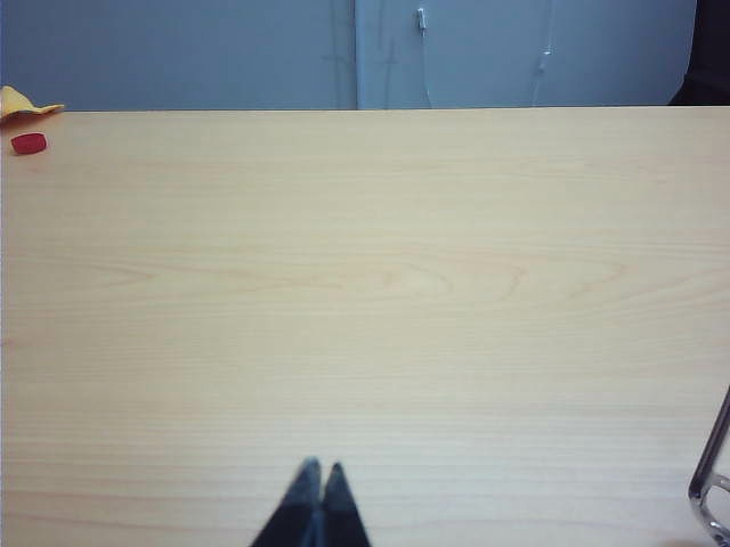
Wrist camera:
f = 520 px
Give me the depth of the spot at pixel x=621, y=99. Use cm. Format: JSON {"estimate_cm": 182.2}
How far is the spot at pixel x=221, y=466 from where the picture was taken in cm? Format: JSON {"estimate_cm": 24.5}
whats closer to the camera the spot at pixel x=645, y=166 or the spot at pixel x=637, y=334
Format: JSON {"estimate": "spot at pixel x=637, y=334"}
